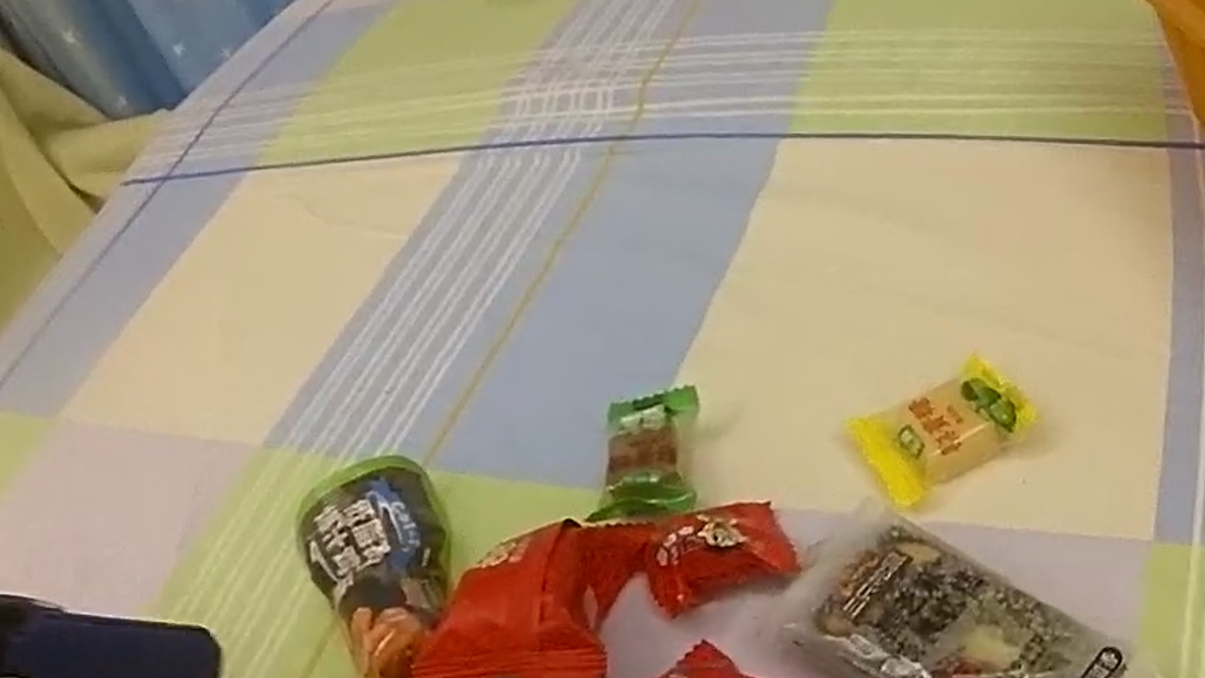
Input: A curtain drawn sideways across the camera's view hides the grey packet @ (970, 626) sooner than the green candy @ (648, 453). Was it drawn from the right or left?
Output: right
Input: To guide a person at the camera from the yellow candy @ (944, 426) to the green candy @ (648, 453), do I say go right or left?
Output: left
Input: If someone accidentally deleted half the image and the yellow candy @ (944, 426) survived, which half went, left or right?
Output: left
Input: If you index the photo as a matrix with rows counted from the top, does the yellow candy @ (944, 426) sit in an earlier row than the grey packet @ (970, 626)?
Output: yes
